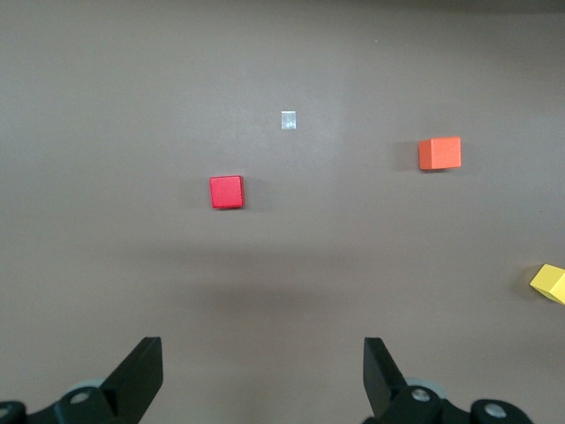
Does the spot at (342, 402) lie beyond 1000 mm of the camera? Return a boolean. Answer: False
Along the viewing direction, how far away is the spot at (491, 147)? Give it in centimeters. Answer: Around 59.9 cm
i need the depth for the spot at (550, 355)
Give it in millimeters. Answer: Around 654 mm
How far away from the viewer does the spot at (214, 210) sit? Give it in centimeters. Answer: Around 58.6 cm
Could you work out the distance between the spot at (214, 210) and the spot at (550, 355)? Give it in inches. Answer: Around 27.3 in
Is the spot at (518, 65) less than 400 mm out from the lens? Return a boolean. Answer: False
